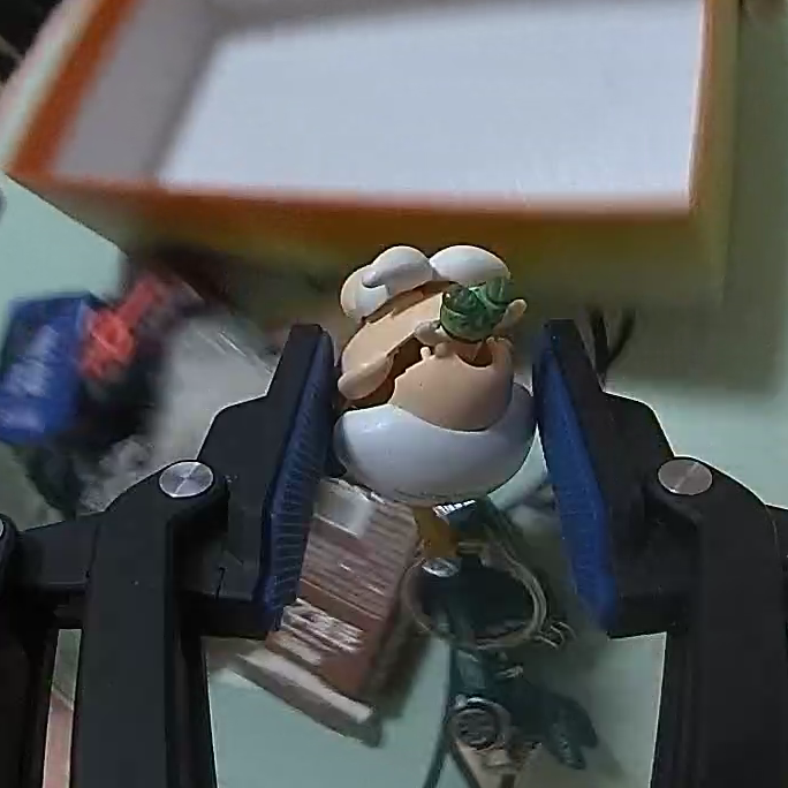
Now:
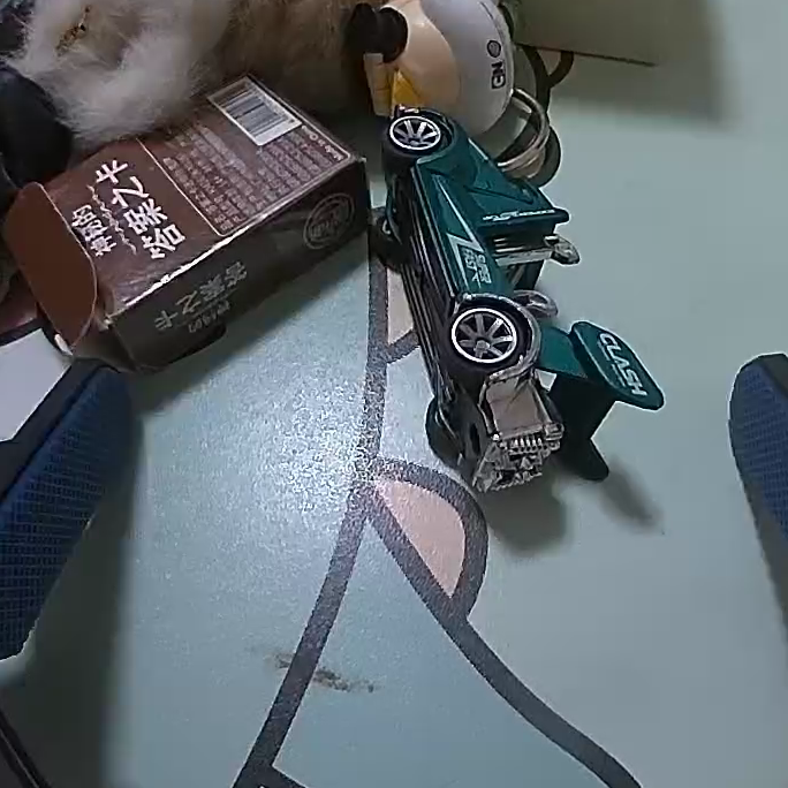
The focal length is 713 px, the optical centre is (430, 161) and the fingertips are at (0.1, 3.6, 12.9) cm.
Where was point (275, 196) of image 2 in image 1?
[390, 574]
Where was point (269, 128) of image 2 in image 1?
[358, 516]
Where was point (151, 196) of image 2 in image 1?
[317, 607]
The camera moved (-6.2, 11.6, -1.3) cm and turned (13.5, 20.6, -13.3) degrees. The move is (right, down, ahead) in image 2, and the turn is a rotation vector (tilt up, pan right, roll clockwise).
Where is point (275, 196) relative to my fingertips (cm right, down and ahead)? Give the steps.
In image 1: (390, 574)
Lens distortion: too large to triangulate
Depth by eye ≈ 12.4 cm
Right of the camera = (x - centre x) · depth / focal length = (275 - 430) · 12.4 / 713 = -2.7 cm
Down from the camera = (y - centre y) · depth / focal length = (196 - 161) · 12.4 / 713 = 0.6 cm
Offset = (right, down, depth) - fingertips = (-2.7, 0.6, 12.4) - (0.1, 3.6, 12.9) = (-2.8, -3.0, -0.5) cm
Would the fingertips close on that exact spot? no
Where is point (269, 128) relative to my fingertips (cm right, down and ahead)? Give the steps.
In image 1: (358, 516)
Lens distortion: significant, but it mostly cancels in the depth
With the camera's turn undone = (358, 516) rotated by (-13.5, -20.6, 13.3) degrees = (-101, 765)
Parallax in y = 765 - 128 = 637 px
Pixels from centre = 765 - 161 = 604 px
Depth = (focal length · move down - pixels from centre · move ahead) / parallax = (713 · 11.6 - 604 · (-1.3)) / 637 = (8270.8 - (-785.2)) / 637 = 9056 / 637 = 14.2 cm
Right of the camera = (x - centre x) · depth / focal length = (269 - 430) · 14.2 / 713 = -3.2 cm
Down from the camera = (y - centre y) · depth / focal length = (128 - 161) · 14.2 / 713 = -0.7 cm
Offset = (right, down, depth) - fingertips = (-3.2, -0.7, 14.2) - (0.1, 3.6, 12.9) = (-3.3, -4.3, 1.3) cm
Would the fingertips close on that exact spot? no
